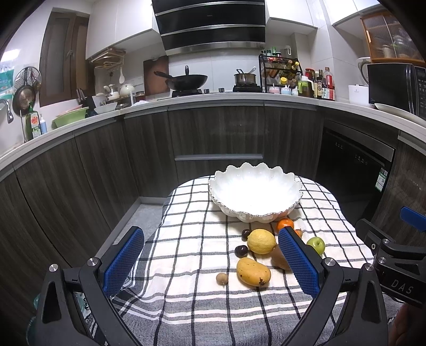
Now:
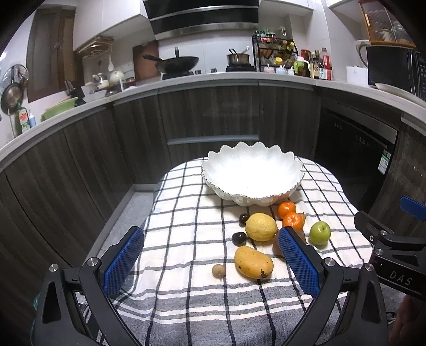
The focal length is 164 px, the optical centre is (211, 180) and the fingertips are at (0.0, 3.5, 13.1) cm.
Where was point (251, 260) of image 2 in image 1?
[251, 269]
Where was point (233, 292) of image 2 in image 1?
[234, 298]
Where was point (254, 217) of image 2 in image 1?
[255, 232]
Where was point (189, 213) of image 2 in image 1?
[196, 227]
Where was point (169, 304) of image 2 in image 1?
[176, 307]
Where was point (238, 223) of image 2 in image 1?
[240, 237]
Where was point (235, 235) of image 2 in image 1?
[238, 247]
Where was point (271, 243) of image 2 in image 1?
[270, 255]
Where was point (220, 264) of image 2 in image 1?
[223, 273]
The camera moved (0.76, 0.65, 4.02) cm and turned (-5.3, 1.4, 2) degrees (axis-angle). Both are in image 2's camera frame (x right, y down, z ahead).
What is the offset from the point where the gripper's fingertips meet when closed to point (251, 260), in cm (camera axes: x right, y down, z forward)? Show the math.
In image 1: (251, 269)
Lens distortion: too large to triangulate
Depth by eye ≈ 23.4 cm
Right of the camera ≈ 6.4 cm
Down from the camera ≈ 12.8 cm
Offset = (right, down, depth) - fingertips = (6.4, 12.8, 23.4) - (0.0, 3.5, 13.1) = (6.4, 9.3, 10.3) cm
Is that point where the fingertips would close? no
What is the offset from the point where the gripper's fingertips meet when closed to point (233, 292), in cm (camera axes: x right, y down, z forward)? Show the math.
In image 1: (234, 298)
Lens distortion: too large to triangulate
Depth by eye ≈ 21.8 cm
Right of the camera ≈ 3.5 cm
Down from the camera ≈ 18.2 cm
Offset = (right, down, depth) - fingertips = (3.5, 18.2, 21.8) - (0.0, 3.5, 13.1) = (3.5, 14.7, 8.7) cm
Is that point where the fingertips would close? no
